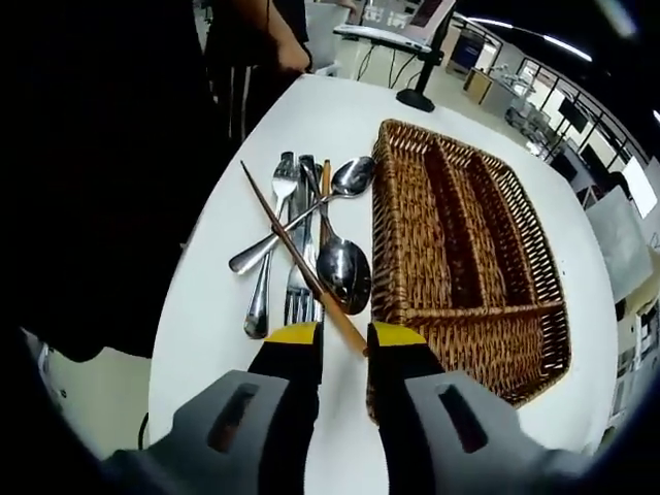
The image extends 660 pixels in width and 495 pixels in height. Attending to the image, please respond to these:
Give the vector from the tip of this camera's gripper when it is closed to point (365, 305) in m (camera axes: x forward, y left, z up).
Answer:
(0.050, -0.009, -0.009)

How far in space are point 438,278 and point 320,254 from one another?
120 millimetres

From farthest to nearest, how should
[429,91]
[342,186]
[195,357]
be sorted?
[429,91] > [342,186] > [195,357]

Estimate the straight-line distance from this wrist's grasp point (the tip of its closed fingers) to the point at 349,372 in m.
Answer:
0.06

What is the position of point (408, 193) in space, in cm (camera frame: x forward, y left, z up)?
(25.9, -8.4, 4.5)

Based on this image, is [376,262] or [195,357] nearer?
[195,357]

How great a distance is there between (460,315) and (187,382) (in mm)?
211

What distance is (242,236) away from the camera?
0.19 meters

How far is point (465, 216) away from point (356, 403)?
0.655 ft

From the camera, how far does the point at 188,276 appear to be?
0.516 feet

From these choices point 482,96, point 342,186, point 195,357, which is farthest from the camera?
point 482,96

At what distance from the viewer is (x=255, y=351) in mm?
133

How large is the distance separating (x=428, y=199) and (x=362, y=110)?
0.24 metres

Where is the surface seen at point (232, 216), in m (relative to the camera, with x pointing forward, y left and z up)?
(0.203, 0.111, 0.014)

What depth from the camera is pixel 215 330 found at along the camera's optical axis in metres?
0.14

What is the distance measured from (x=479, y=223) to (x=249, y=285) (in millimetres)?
284

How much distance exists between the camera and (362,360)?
0.485ft

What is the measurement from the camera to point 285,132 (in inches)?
11.64

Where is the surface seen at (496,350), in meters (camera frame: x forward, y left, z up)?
(0.161, -0.165, -0.128)

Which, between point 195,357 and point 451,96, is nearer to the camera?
point 195,357

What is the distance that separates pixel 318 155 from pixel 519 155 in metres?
0.63

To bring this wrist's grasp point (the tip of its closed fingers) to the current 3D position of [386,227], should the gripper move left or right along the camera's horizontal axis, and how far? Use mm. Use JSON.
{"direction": "right", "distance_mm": 28}

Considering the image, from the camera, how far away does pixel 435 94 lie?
2.88 meters

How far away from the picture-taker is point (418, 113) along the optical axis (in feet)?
1.41

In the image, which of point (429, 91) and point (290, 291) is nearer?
point (290, 291)

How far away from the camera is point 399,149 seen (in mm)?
310

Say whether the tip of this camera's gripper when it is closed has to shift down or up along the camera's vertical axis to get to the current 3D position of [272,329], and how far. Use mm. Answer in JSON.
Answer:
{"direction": "down", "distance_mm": 20}
